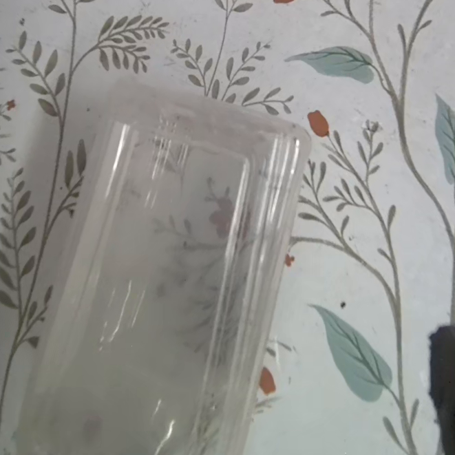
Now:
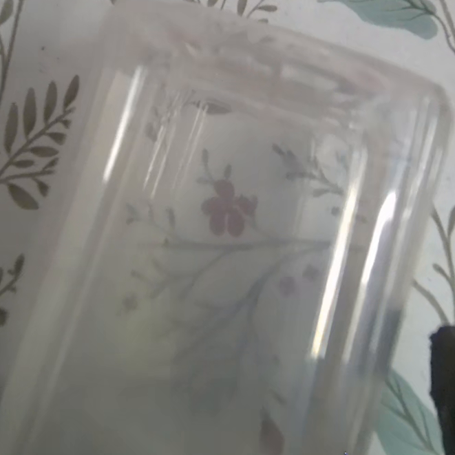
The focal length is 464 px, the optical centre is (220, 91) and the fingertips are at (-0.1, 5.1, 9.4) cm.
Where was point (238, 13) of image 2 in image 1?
[227, 74]
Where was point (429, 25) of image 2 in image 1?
[367, 73]
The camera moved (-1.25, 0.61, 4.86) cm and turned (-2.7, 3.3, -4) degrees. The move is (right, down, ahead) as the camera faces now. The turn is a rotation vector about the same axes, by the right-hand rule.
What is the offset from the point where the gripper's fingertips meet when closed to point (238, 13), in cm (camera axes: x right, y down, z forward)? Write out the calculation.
Same point in image 1: (227, 74)
Lens distortion: small, but non-square pixels can throw off triangulation
Depth by eye ~ 13.4 cm
Right of the camera ~ 0.5 cm
Down from the camera ~ -2.1 cm
From the fingertips = (right, down, depth) - fingertips = (0.5, -2.1, 13.4) - (-0.1, 5.1, 9.4) = (0.6, -7.2, 4.0) cm
Between the fingers? no
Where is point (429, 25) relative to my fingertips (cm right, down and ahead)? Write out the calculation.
Same point in image 1: (367, 73)
Lens distortion: small
Without the rotation = (367, 73) rotated by (2.7, -3.3, 4) degrees = (340, 61)
Shift in x = 340 - 429 = -89 px
Pixels from centre = 340 - 220 = 120 px
Depth = (focal length * move right - pixels from centre * move ahead) / shift = (464 * (-1.25) - 120 * 4.86) / (-89) = (-580 - 583.2) / (-89) = -1163.2 / (-89) = 13.1 cm
Right of the camera ~ 5.9 cm
Down from the camera ~ -1.7 cm
From the fingertips = (right, down, depth) - fingertips = (5.9, -1.7, 13.1) - (-0.1, 5.1, 9.4) = (6.0, -6.8, 3.7) cm
Between the fingers? no
